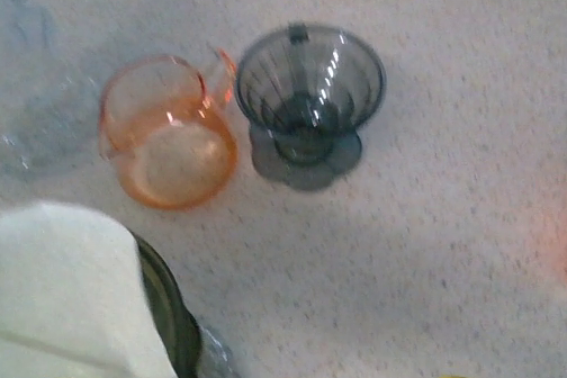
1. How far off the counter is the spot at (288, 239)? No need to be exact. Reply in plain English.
Measured up from the counter, the spot at (288, 239) is at 0 cm.
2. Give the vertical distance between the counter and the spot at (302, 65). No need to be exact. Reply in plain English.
Measured up from the counter, the spot at (302, 65) is at 6 cm.
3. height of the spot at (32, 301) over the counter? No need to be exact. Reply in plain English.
Relative to the counter, the height of the spot at (32, 301) is 16 cm.
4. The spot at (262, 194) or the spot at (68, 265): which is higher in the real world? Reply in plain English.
The one that's higher is the spot at (68, 265).
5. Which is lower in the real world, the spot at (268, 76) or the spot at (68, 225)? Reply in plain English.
The one that's lower is the spot at (268, 76).
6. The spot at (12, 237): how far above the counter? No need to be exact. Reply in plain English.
Relative to the counter, the height of the spot at (12, 237) is 18 cm.
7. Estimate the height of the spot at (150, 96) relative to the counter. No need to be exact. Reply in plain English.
Measured up from the counter, the spot at (150, 96) is at 3 cm.
